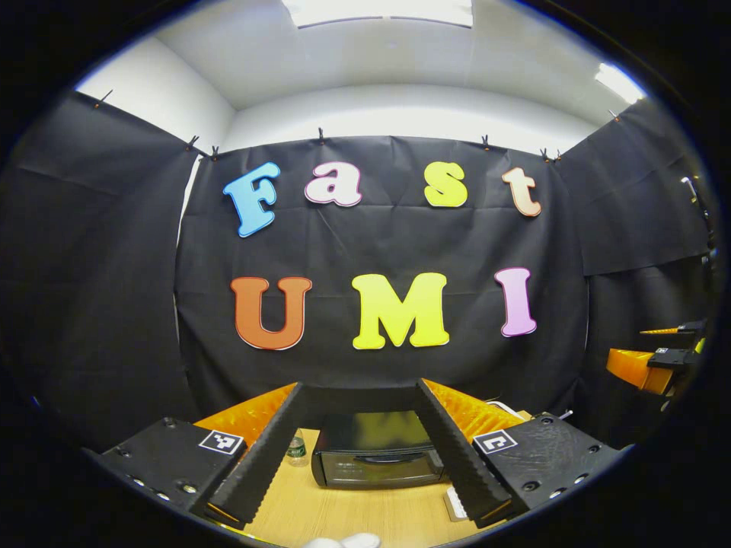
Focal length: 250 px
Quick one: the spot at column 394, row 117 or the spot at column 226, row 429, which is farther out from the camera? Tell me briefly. The spot at column 394, row 117.
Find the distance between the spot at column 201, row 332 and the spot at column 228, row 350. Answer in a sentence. I get 132 mm.
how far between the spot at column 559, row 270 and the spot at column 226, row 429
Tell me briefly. About 1109 mm apart.
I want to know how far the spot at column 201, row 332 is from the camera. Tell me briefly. 723 mm.
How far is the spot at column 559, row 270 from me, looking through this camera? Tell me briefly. Estimated at 767 mm.
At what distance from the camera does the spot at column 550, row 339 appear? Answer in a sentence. It's 739 mm away.
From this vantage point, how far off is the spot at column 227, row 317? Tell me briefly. 755 mm.
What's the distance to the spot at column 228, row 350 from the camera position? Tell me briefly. Approximately 734 mm.
